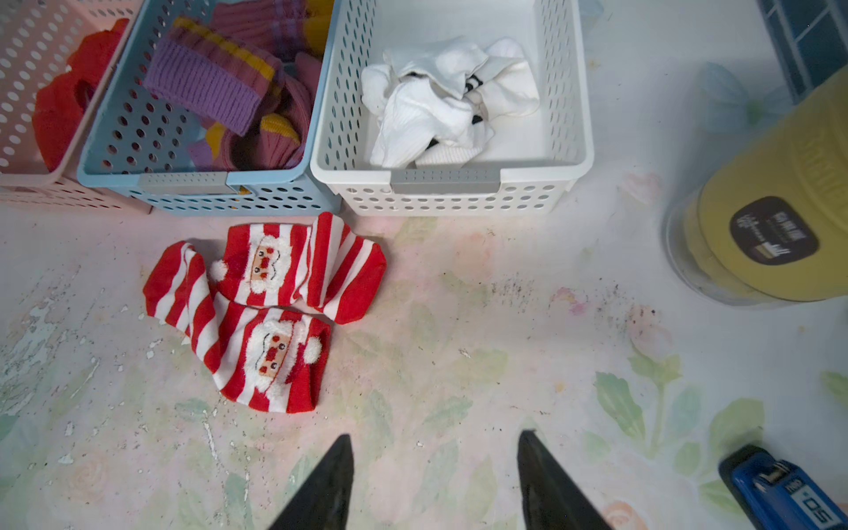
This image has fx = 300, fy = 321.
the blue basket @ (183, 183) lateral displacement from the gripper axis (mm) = 201 left
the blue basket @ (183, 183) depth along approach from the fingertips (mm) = 183
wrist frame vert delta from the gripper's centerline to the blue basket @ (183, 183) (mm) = 42 up
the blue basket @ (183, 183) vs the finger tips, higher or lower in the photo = higher
